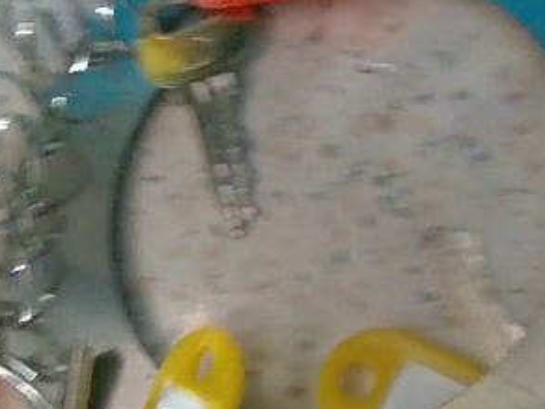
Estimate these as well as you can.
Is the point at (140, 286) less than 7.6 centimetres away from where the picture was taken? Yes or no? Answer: No
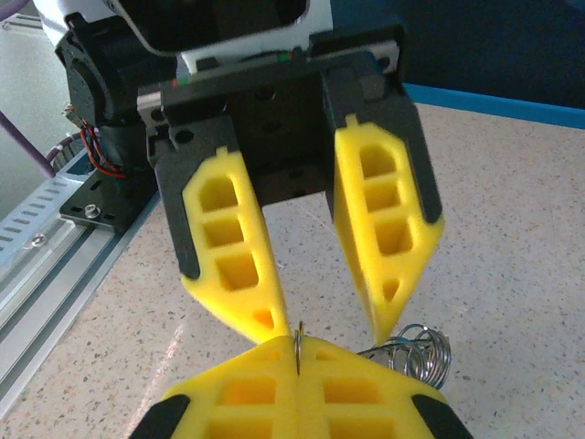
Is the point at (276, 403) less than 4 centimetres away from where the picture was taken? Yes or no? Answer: No
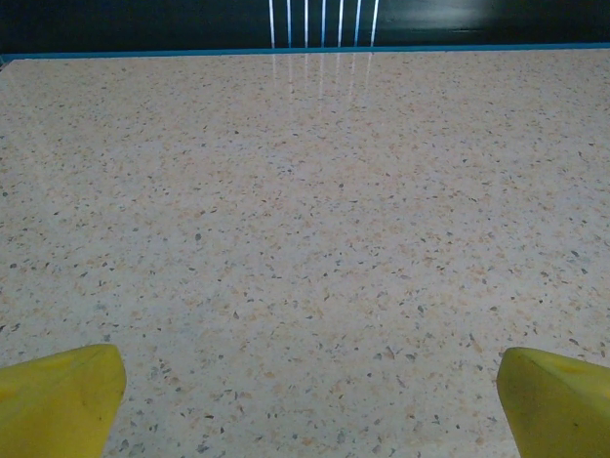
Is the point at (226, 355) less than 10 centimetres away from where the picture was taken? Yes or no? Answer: No
